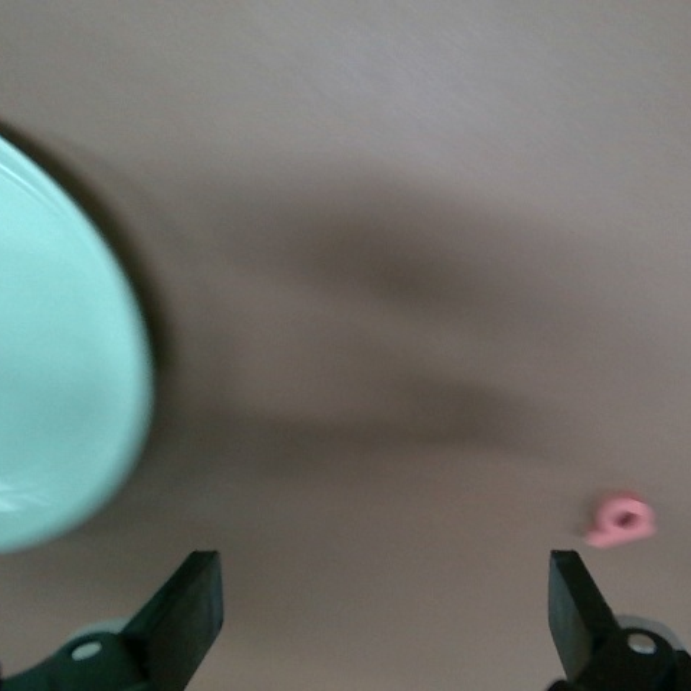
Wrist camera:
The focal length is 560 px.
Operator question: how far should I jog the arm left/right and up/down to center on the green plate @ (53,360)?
Left by 149 mm and up by 52 mm.
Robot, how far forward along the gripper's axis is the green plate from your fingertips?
80 mm.
